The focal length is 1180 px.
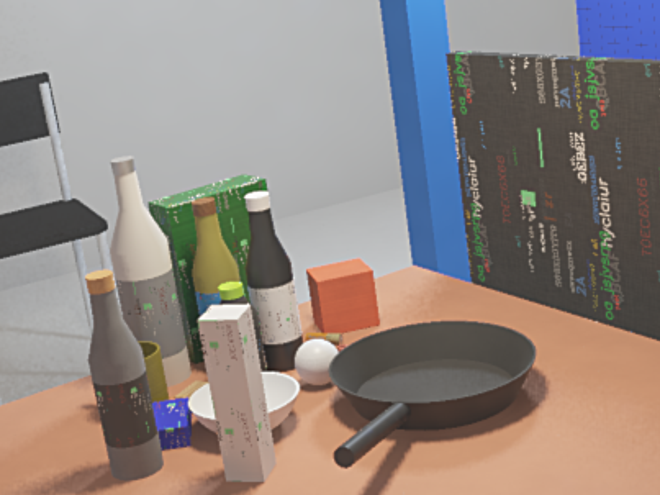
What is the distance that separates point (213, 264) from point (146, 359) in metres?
0.159

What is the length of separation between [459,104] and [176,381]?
0.653 metres

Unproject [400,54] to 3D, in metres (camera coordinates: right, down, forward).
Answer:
(0.154, -0.424, 2.616)

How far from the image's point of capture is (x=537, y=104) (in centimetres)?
170.8

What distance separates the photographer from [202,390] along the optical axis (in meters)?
1.400

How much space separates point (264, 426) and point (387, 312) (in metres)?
0.472

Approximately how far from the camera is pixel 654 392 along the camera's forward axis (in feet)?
4.381

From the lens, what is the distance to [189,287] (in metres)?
1.564

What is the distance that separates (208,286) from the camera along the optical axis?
4.927ft

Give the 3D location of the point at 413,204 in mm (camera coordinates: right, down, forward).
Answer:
(190, -100, 2732)

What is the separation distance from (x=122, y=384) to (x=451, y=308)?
573mm

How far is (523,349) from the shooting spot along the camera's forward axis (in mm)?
1409

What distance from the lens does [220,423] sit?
48.59 inches

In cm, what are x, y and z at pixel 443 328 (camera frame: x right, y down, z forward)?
(14.1, 10.2, 149.7)

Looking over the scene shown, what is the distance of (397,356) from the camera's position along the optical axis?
1488mm

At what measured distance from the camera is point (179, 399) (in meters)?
1.416

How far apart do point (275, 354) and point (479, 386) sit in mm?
271

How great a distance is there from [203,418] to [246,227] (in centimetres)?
35.5
